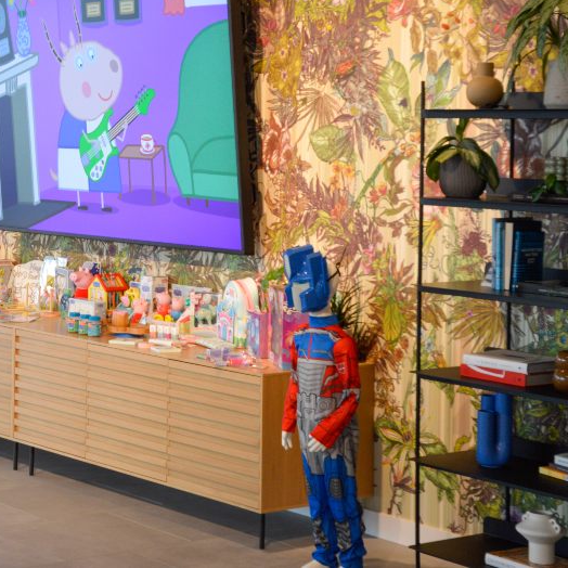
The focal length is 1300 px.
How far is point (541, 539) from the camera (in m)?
4.098
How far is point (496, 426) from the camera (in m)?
4.258
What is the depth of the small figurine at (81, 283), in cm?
610.9
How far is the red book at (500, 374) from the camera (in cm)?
414.5
